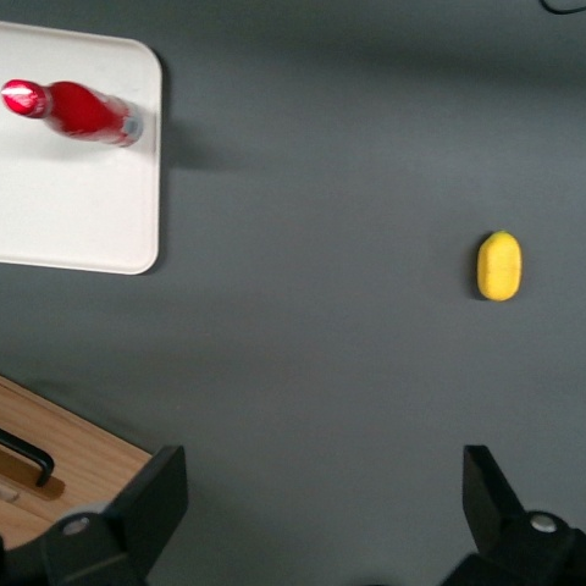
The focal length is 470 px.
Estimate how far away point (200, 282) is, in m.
0.59
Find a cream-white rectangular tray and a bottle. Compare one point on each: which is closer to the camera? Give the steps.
Cream-white rectangular tray: pixel (43, 198), depth ~ 56.0 cm
Bottle: pixel (76, 110), depth ~ 41.7 cm
Comparison: 41.7 < 56.0
Closer to the camera: bottle
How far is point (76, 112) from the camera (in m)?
0.42
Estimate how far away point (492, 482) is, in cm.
11.3
